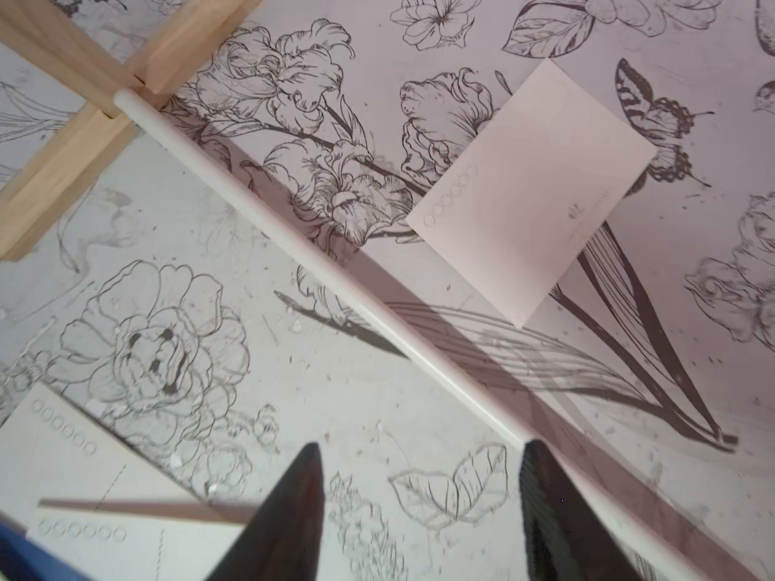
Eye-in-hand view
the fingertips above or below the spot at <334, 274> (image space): Below.
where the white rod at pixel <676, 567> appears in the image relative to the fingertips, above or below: Below.
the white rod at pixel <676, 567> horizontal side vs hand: Right.
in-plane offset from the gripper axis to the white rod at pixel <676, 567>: 122 millimeters to the right; 138 millimeters down.
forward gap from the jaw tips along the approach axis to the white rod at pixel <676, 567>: 50 millimeters.
